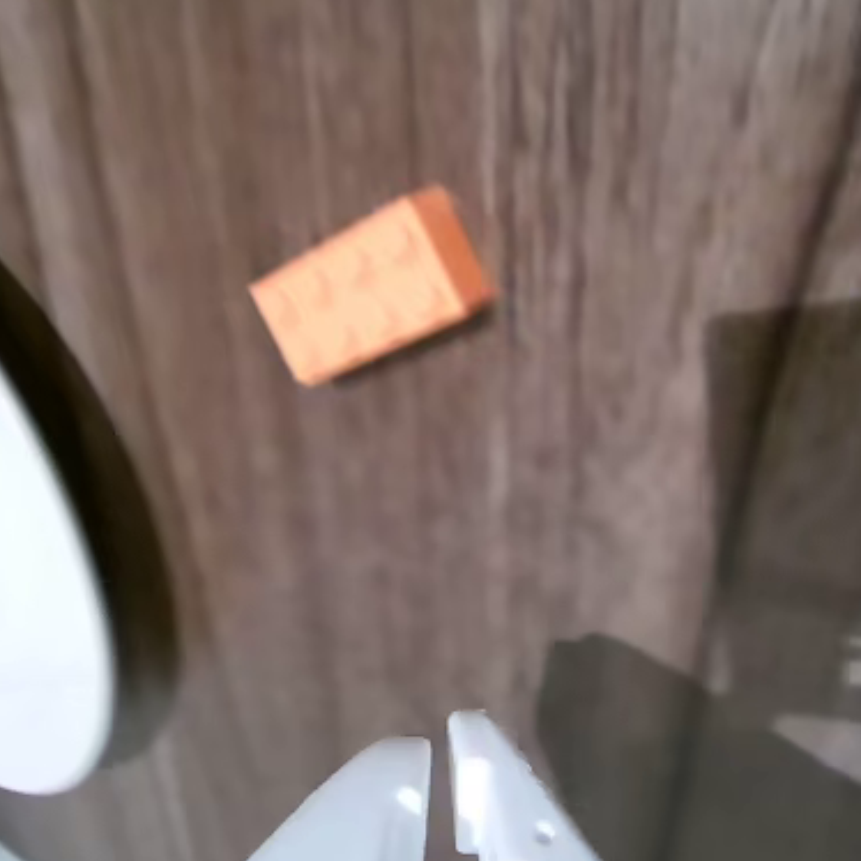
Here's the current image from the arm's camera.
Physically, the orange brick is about 34 mm in length.
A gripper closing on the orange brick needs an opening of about 18 mm.
